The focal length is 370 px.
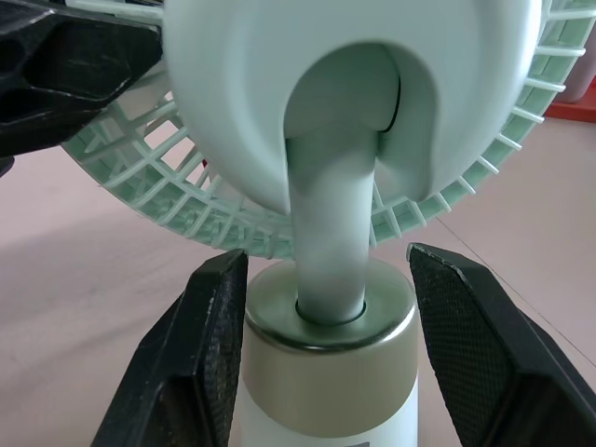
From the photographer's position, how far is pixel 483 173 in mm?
105

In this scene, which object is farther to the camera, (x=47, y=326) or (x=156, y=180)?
(x=47, y=326)

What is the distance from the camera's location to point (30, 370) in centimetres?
20.9

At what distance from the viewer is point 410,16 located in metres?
0.049

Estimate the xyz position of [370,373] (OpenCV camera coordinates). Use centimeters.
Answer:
(1.8, 3.9, 9.4)

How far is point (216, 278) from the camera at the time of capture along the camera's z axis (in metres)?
0.078

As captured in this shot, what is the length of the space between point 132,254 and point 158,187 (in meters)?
0.198

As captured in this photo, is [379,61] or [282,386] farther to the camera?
[282,386]

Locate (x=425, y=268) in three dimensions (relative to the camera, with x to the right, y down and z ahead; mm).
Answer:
(32, 11, 92)

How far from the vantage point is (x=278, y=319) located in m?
0.099

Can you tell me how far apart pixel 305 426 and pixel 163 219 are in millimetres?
68

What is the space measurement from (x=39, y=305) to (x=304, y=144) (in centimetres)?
25.6

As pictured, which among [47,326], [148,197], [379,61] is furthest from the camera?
[47,326]

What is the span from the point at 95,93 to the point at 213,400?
5.9cm

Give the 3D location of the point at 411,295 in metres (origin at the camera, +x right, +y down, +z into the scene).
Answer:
(0.032, 0.021, 0.105)

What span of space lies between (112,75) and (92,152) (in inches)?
0.99

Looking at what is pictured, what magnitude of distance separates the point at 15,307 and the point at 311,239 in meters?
0.253

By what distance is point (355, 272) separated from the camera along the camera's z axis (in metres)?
0.090

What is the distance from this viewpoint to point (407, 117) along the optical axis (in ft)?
0.199

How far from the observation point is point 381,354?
9.3 centimetres

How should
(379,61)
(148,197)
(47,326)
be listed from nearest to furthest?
1. (379,61)
2. (148,197)
3. (47,326)

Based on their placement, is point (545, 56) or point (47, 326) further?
point (47, 326)

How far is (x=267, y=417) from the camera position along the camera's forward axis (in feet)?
0.341
